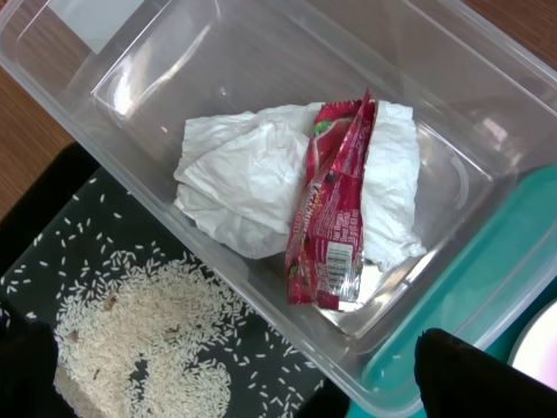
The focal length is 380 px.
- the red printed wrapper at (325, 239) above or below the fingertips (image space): above
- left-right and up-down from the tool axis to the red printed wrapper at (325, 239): 2.2 inches right / 2.0 inches down
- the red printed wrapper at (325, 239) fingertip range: 6.1 inches
